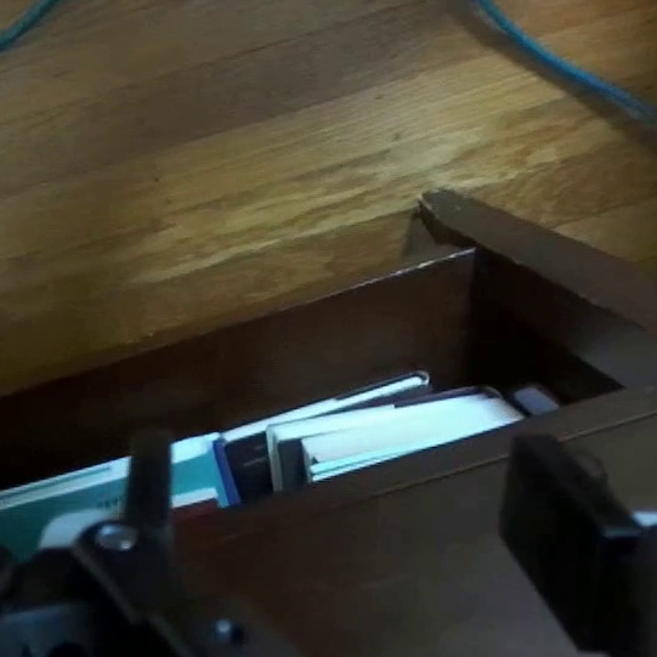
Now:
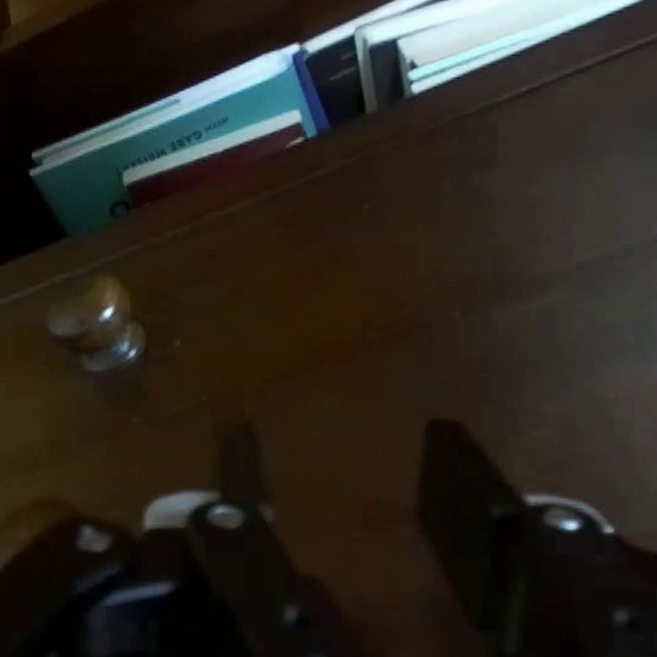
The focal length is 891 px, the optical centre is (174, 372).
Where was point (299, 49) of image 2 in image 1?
[218, 437]
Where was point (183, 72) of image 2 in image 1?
[116, 445]
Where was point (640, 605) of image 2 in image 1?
on the gripper
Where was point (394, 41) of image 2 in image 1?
[299, 440]
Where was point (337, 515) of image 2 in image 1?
out of view
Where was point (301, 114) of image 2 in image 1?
[217, 491]
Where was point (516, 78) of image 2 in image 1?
[393, 479]
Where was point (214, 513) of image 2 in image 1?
on the gripper
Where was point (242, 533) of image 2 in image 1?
on the gripper
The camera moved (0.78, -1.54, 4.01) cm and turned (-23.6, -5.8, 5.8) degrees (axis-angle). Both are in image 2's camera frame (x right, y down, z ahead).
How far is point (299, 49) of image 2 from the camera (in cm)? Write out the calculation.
In image 1: (218, 437)
Lens distortion: small
Without the rotation = (218, 437) rotated by (23.6, 5.8, -5.8) degrees = (303, 46)
Shift in x = 303 - 299 = 4 px, too small to triangulate
Depth ≈ 50.6 cm
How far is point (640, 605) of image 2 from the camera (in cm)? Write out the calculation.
In image 1: it moves with the camera, so can't triangulate
Depth ≈ 10.0 cm
